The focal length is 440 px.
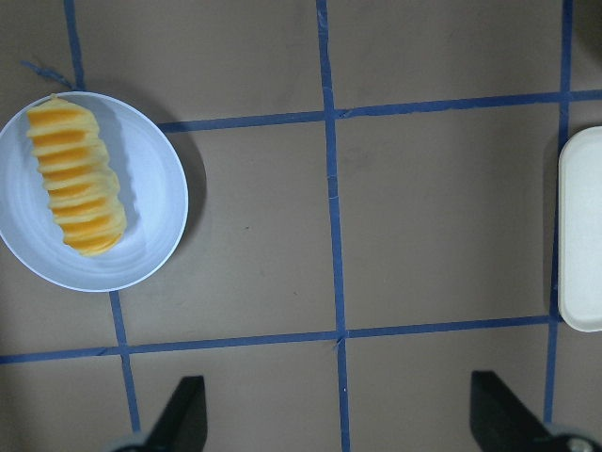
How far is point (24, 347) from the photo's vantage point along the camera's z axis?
495 mm

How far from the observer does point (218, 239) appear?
1.542 feet

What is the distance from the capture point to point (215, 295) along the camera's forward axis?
0.482 m

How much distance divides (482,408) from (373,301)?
0.350 m

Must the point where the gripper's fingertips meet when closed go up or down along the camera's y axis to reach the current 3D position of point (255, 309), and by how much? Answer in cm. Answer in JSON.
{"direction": "down", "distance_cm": 3.5}

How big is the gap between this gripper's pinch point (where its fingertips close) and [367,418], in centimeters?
39.8

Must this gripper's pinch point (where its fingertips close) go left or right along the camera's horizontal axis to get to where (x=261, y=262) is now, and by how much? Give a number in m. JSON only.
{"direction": "left", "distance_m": 0.056}

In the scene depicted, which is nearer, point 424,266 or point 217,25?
point 217,25

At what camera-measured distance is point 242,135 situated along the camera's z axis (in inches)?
17.61

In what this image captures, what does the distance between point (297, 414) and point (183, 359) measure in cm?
14.8

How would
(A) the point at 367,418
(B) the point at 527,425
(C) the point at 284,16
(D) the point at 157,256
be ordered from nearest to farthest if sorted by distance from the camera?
(B) the point at 527,425
(C) the point at 284,16
(D) the point at 157,256
(A) the point at 367,418

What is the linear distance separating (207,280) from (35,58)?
28.1cm

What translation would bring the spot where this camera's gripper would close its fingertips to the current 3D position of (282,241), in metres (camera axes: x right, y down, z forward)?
(-0.034, -0.041, 0.310)

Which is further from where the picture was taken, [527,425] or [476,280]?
[476,280]

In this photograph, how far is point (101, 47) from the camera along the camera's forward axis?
0.430m

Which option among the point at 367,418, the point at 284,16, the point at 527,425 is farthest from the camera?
the point at 367,418

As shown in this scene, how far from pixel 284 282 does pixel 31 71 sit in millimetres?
335

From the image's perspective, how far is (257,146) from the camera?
1.475ft

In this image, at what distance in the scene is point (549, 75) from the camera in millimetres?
435

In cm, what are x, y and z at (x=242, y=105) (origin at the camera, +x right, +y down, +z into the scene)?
(-6.1, -12.1, 44.1)

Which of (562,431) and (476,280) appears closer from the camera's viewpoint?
(476,280)

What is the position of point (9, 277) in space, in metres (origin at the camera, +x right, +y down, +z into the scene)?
(-0.322, 0.056, 0.478)

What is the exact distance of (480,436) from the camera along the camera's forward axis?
0.454 ft

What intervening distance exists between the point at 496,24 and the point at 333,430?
473 mm

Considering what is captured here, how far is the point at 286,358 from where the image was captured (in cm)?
49.8

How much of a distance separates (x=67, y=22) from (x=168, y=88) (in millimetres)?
115

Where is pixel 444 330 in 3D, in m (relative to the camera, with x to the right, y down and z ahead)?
(0.159, 0.118, 0.492)
